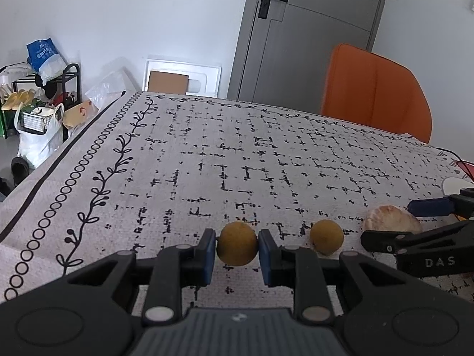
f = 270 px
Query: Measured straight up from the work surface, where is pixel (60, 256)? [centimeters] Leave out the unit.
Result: 0.0
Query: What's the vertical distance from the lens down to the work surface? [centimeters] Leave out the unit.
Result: 14.5
